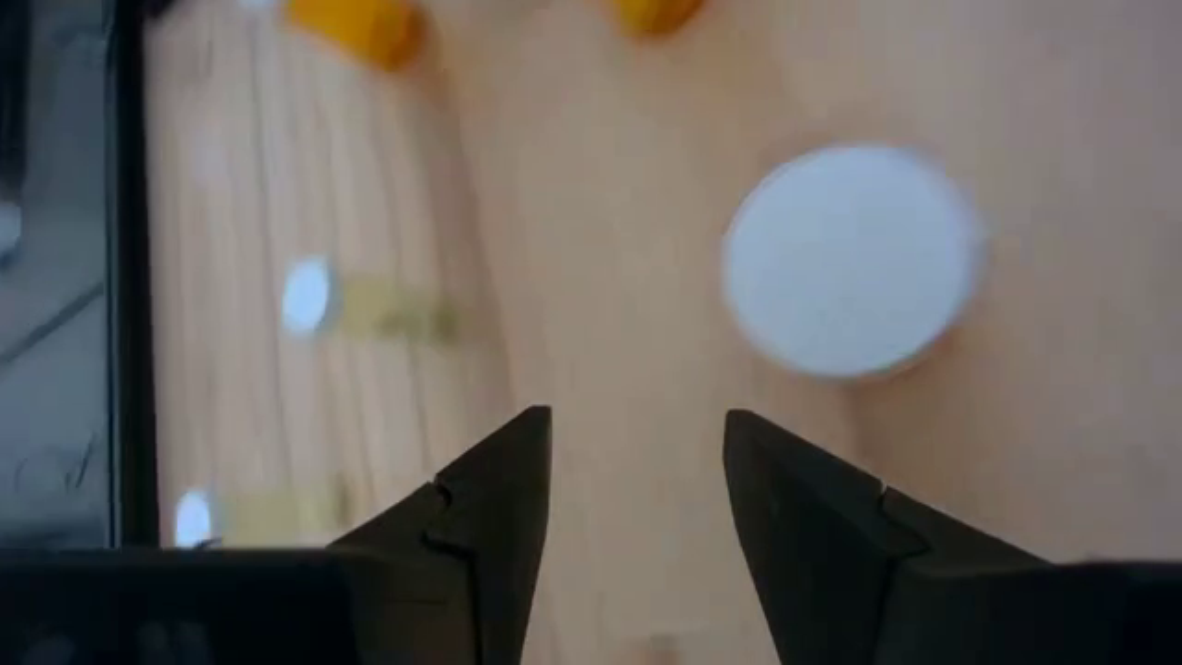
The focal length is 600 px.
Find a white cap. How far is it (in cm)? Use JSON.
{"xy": [852, 246], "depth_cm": 10.9}
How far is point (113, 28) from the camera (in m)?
0.429
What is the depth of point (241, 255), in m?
0.339
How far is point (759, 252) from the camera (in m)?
0.118
